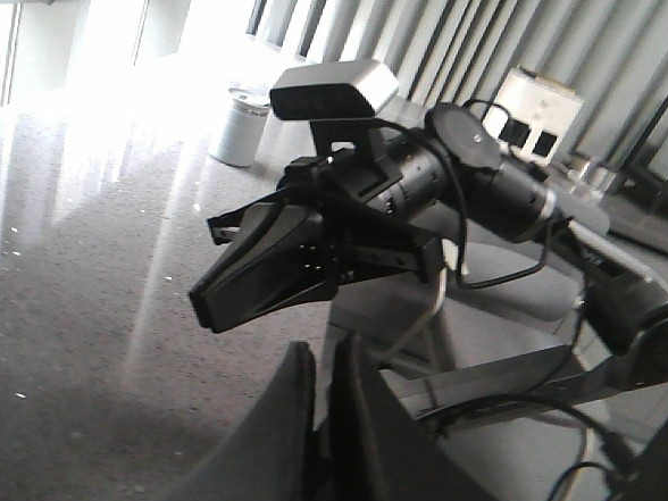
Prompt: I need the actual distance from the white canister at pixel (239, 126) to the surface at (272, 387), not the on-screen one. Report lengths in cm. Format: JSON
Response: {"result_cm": 96.5}

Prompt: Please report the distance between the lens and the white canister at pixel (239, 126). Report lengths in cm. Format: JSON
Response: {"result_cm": 101.0}

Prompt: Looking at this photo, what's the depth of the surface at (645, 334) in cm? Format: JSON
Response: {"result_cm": 49.7}

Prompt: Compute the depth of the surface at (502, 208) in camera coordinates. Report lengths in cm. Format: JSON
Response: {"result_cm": 45.2}

